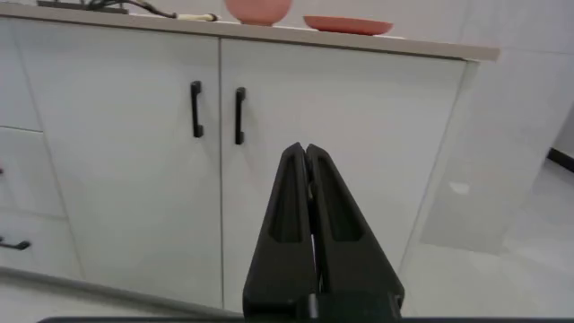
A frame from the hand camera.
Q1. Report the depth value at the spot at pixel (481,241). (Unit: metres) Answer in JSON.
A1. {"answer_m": 1.217}

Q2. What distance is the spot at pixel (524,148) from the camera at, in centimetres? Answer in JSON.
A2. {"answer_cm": 102.2}

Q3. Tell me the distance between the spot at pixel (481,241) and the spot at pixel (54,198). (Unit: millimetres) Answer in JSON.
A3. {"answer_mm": 1492}

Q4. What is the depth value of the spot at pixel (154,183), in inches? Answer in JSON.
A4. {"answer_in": 24.8}

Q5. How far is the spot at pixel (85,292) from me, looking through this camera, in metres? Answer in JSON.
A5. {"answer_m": 0.836}

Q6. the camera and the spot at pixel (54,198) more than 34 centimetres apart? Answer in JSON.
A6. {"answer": true}

